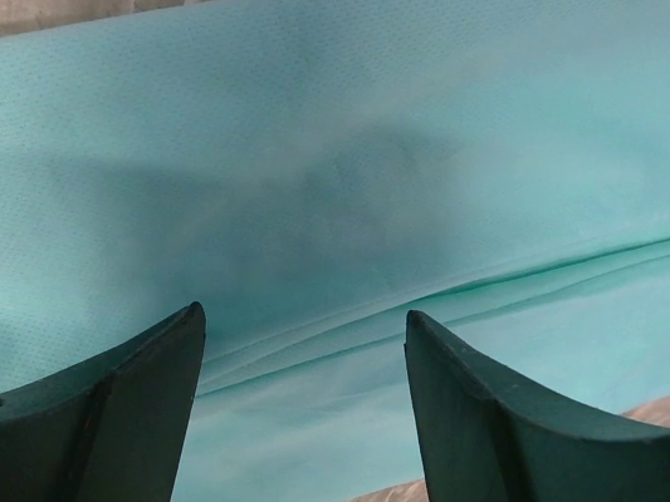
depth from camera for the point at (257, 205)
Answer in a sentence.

Seen from the camera, the point at (257, 205) lies at a depth of 14.9 cm.

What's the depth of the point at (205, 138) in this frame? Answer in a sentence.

The z-distance from the camera to the point at (205, 138) is 13.4 cm.

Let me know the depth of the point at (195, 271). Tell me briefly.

The depth of the point at (195, 271) is 15.4 cm.

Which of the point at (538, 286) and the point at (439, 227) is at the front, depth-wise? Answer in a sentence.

Comparing how far the point at (538, 286) and the point at (439, 227) are from the camera, the nearer is the point at (439, 227).

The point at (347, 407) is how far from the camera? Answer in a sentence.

The estimated depth of the point at (347, 407) from the camera is 21.5 cm.

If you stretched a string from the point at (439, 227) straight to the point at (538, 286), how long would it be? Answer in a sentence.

Between the point at (439, 227) and the point at (538, 286), the distance is 6.5 cm.

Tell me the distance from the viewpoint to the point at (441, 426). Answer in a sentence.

Along the camera's viewing axis, the point at (441, 426) is 10.3 cm out.

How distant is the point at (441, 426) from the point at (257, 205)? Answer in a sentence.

The distance from the point at (257, 205) to the point at (441, 426) is 8.3 cm.

